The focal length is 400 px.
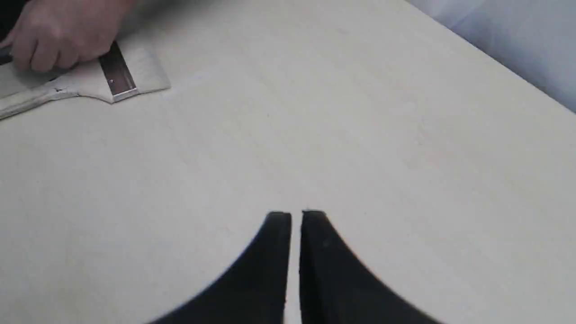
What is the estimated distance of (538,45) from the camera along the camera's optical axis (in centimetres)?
49.9

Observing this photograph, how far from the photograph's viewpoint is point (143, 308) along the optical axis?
0.346 meters

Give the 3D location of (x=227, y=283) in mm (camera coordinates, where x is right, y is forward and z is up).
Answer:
(-11, 76, -25)

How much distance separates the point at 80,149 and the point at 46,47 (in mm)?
110

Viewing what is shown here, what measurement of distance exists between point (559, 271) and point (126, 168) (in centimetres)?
43.2

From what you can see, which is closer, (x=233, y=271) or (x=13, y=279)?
(x=233, y=271)

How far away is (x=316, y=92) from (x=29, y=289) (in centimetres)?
34.8

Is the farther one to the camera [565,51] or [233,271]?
[565,51]

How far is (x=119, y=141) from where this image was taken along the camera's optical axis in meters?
0.436

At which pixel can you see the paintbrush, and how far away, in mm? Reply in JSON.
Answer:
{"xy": [118, 74], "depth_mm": 484}

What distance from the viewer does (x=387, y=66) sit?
20.12 inches

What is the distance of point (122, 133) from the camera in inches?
17.42

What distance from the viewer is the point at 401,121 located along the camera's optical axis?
1.522 ft

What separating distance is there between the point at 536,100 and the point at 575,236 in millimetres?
173

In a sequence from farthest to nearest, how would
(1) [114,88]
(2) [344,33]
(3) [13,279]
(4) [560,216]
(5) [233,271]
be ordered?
(2) [344,33] > (1) [114,88] > (4) [560,216] > (3) [13,279] > (5) [233,271]

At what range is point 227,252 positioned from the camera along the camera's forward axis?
1.228 ft

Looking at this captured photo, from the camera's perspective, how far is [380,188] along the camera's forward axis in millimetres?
416

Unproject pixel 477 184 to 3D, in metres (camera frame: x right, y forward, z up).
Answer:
(0.197, 0.423, -0.034)
